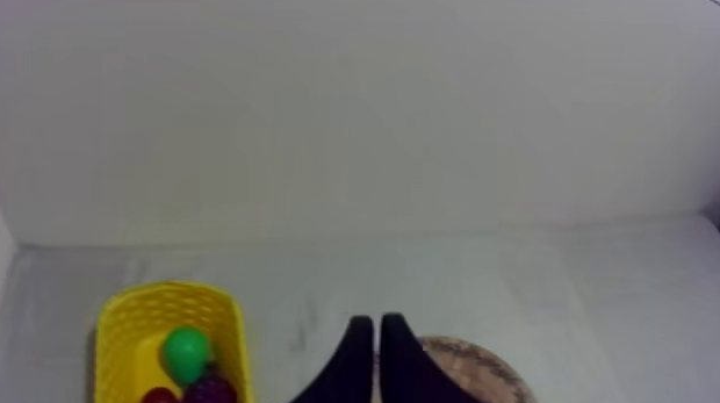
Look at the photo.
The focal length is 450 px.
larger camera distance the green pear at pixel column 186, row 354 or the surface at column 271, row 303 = The surface at column 271, row 303.
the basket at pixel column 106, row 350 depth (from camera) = 46.1 cm.
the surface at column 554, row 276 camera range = 78.5 cm.
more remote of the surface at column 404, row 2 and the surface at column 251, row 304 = The surface at column 251, row 304.
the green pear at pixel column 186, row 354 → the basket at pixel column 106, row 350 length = 10.6 cm.
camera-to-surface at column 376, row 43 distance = 54.7 cm.
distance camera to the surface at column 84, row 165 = 58.3 cm.
